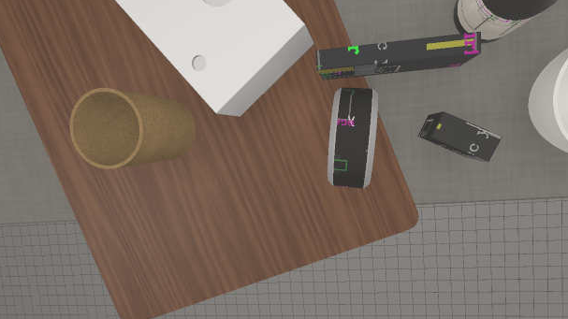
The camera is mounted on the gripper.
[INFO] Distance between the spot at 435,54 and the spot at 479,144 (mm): 77
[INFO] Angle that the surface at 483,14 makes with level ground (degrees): 90
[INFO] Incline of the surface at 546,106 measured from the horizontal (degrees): 88
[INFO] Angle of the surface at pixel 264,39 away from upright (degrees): 90
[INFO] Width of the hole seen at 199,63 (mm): 13
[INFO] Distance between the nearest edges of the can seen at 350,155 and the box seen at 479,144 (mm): 43
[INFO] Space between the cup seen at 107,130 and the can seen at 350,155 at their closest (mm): 145
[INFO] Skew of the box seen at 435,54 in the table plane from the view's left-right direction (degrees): 4
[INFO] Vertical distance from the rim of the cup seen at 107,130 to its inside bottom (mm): 98
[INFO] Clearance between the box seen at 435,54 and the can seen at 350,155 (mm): 13
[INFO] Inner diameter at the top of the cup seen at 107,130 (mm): 59
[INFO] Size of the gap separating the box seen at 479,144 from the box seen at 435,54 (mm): 41
